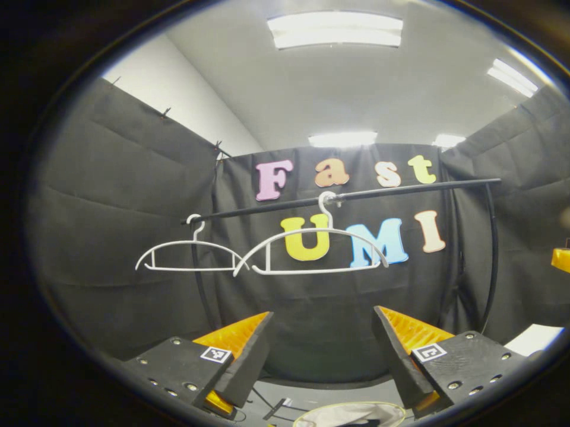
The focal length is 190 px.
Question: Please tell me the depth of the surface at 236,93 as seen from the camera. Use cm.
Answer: 201.9

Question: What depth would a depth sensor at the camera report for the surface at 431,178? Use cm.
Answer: 107.0

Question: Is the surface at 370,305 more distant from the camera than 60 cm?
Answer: Yes

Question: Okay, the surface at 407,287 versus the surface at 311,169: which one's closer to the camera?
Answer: surface at 407,287

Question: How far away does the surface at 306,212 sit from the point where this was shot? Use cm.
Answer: 115.6

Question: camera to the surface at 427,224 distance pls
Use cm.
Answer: 95.2

